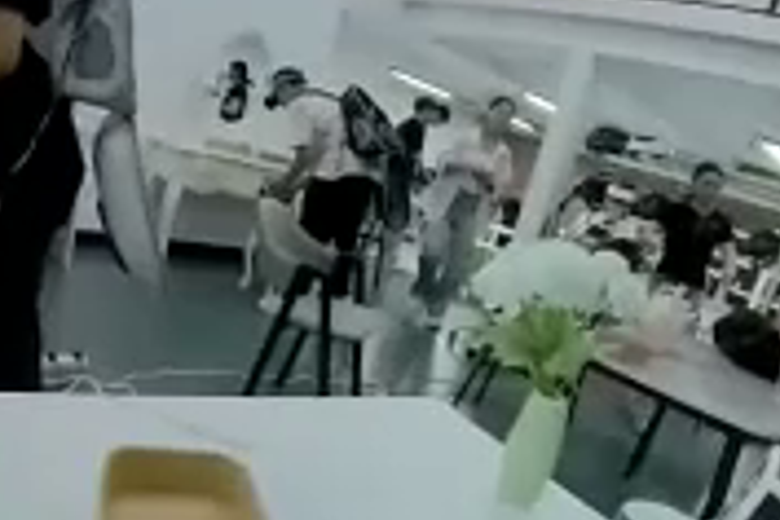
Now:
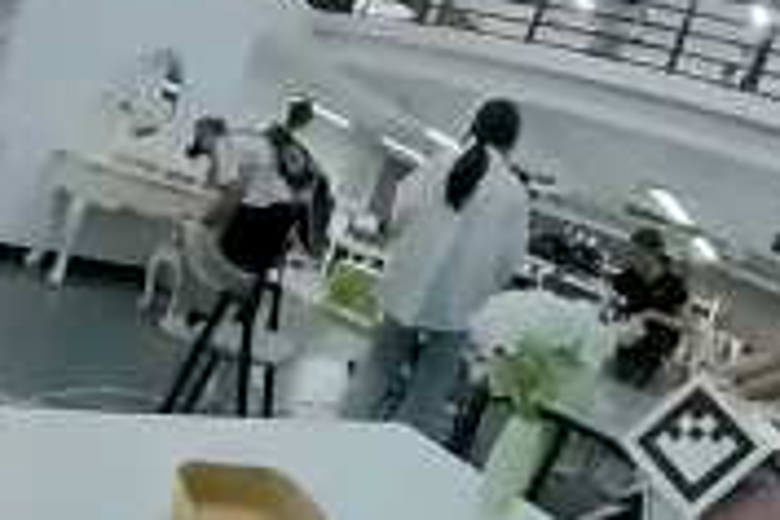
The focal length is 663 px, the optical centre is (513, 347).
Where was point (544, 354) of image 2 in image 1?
[558, 318]
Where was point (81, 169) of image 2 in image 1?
[174, 156]
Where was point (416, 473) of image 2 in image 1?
[428, 455]
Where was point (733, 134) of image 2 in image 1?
out of view
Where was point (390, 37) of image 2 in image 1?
[479, 3]
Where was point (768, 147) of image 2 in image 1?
out of view
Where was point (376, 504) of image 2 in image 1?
[369, 495]
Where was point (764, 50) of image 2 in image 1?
out of view
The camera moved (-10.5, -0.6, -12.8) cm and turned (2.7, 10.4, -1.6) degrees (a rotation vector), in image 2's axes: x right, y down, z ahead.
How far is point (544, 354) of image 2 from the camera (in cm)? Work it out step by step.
Match in image 1: (558, 318)
Lens distortion: small
Corrected for the turn = (558, 318) rotated by (-2.7, -10.4, 1.6) degrees = (438, 349)
Parallax in x = 438 − 544 = -106 px
Pixels from centre = 438 − 513 = -75 px
Depth = (focal length × move right − pixels from centre × move ahead) ÷ parallax = (663 × (-10.5) − (-75) × (-12.8)) ÷ (-106) = (-6961.5 − 960) ÷ (-106) = -7921.5 ÷ (-106) = 74.7 cm
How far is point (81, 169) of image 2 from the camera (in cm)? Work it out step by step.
Match in image 1: (174, 156)
Lens distortion: too large to triangulate
Depth ≈ 327.2 cm
